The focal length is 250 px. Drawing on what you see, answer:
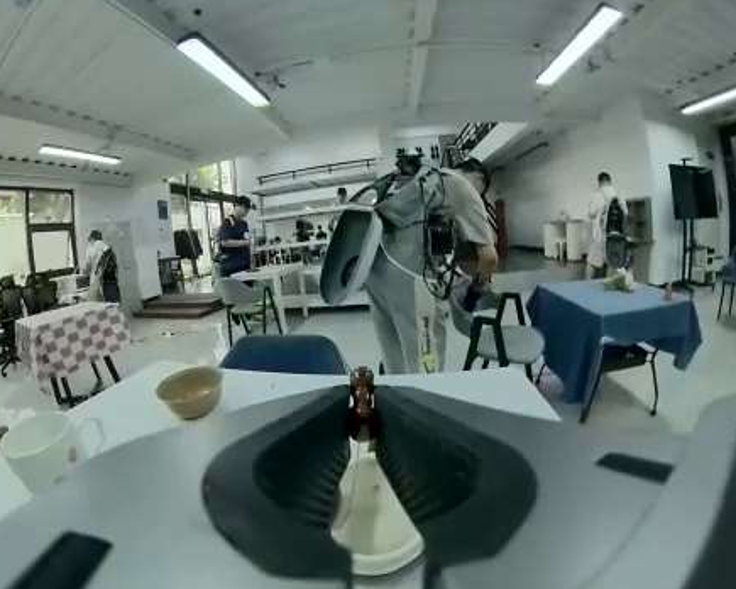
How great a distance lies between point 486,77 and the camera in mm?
2300

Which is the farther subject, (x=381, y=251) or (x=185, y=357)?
(x=185, y=357)

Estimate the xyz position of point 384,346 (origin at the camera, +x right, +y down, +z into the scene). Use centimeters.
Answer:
(9.1, 27.9, 137.8)

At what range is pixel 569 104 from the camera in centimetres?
265.7

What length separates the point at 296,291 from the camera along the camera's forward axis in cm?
369.1

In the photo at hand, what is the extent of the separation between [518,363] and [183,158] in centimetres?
514.0

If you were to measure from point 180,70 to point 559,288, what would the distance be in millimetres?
3653

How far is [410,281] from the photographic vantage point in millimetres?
1048

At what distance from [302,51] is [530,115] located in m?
3.42

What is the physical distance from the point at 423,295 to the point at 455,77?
9.855 ft

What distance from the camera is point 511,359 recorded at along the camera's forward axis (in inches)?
44.66

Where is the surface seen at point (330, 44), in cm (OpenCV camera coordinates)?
(-33.6, -231.7, 170.4)

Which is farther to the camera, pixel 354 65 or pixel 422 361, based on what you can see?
pixel 354 65

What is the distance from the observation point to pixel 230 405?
404mm

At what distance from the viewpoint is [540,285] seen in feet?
4.69

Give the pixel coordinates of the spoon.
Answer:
[361,407]

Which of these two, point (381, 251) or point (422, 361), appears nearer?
point (381, 251)

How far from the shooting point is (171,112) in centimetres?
220.8
